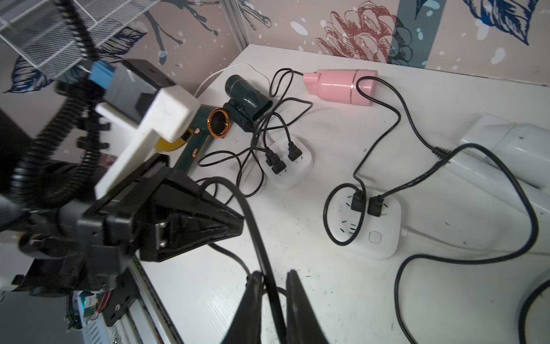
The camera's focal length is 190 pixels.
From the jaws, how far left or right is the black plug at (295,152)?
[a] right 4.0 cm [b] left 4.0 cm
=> a
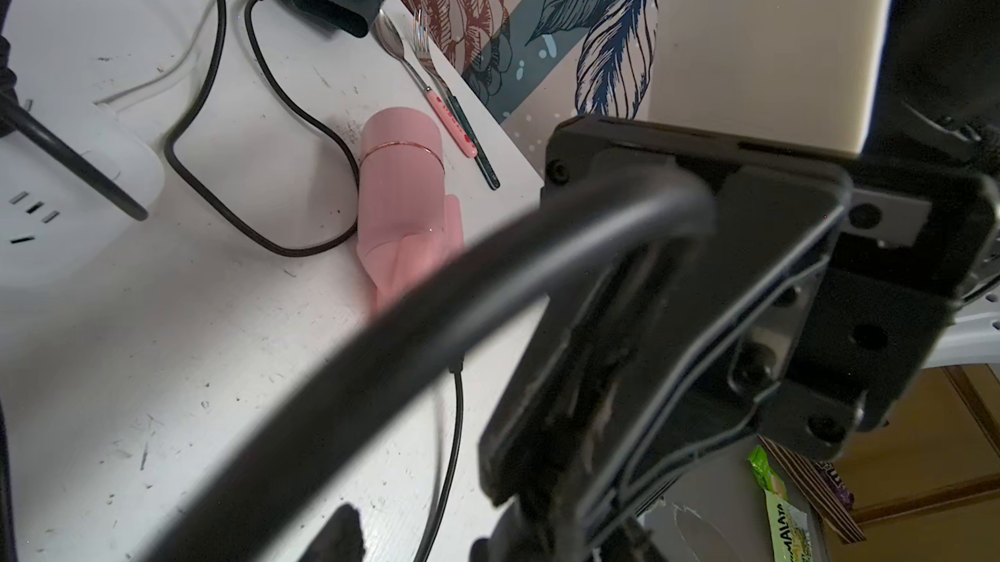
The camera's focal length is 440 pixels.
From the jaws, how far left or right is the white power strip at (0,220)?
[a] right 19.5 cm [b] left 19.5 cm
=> b
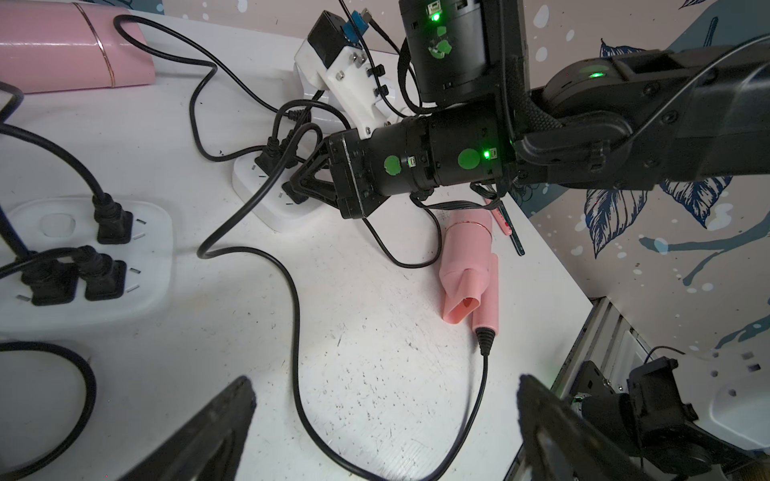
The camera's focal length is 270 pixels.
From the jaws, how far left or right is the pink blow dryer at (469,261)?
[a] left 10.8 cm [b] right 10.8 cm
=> b
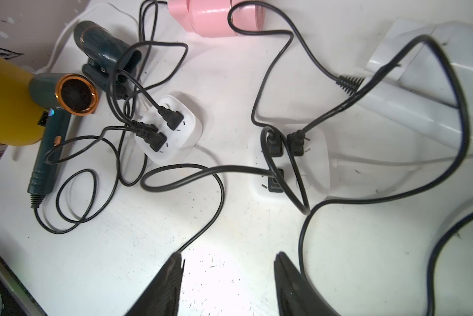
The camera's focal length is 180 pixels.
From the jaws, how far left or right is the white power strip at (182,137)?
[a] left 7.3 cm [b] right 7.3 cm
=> a
